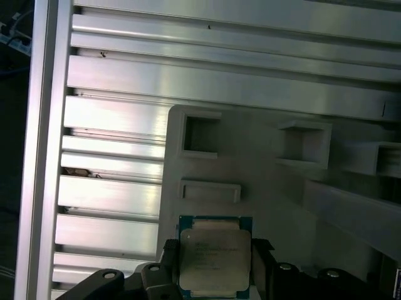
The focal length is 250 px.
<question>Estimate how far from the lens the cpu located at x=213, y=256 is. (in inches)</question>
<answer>About 5.8 in.</answer>
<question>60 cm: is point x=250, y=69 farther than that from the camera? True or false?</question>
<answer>False.</answer>
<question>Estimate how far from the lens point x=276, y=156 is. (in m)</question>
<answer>About 0.243 m.</answer>
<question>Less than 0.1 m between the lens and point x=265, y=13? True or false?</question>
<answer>False.</answer>
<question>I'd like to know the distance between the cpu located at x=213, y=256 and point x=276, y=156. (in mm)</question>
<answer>About 131 mm.</answer>
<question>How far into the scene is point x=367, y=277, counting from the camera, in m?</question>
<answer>About 0.253 m.</answer>
